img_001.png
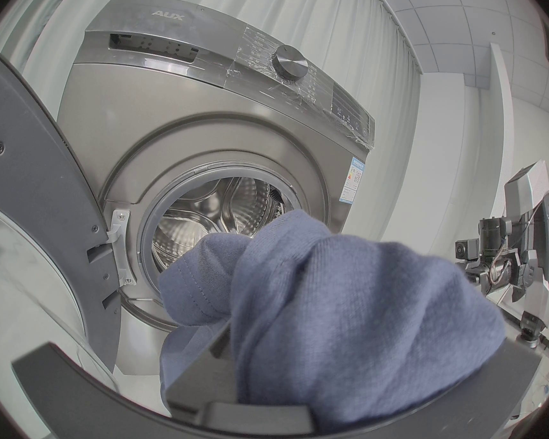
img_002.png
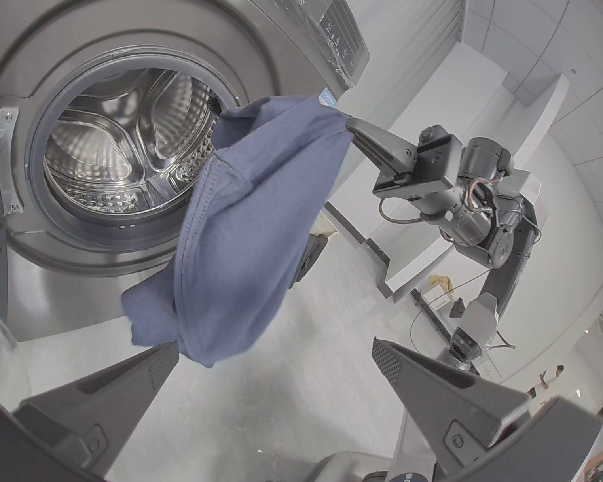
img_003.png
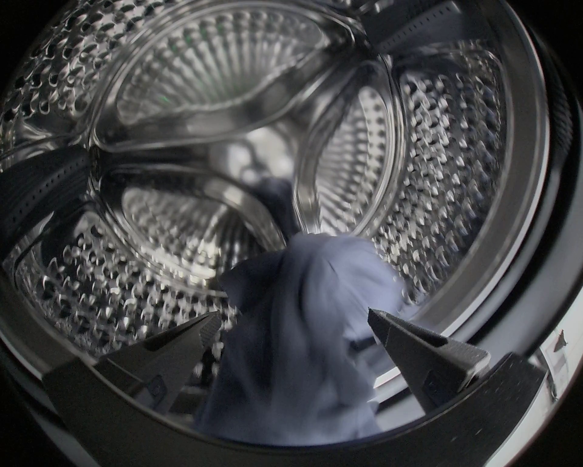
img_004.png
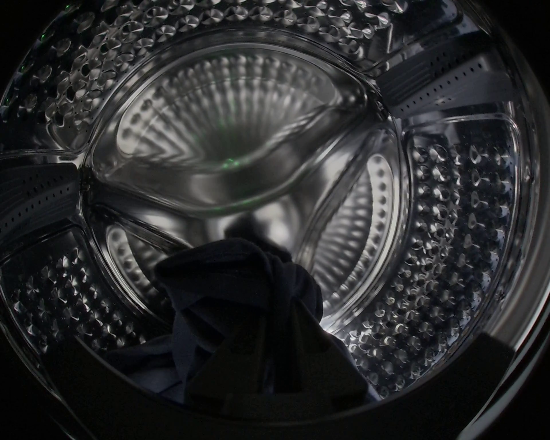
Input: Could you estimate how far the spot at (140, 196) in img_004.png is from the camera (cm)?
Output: 12.9
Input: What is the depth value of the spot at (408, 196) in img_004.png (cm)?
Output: 19.4
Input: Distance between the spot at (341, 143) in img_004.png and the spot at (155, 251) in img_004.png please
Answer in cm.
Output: 25.3
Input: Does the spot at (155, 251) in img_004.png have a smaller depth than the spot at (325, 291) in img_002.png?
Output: yep
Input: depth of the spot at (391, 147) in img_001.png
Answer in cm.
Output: 147.0
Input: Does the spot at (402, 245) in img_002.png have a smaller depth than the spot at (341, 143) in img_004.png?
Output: nope
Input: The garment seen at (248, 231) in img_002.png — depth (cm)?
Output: 14.0
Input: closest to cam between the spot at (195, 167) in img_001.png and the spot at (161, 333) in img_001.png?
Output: spot at (195, 167) in img_001.png
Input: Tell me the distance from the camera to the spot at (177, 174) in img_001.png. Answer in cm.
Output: 19.9
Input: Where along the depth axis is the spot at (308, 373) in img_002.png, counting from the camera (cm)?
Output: 72.6
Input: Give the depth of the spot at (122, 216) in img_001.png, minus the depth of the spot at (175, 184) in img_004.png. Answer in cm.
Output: 4.1
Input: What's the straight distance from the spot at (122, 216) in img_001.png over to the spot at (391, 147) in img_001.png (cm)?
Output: 211.2
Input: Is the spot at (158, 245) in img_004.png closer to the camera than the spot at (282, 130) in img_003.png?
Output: yep
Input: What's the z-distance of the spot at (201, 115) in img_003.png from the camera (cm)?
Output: 13.7
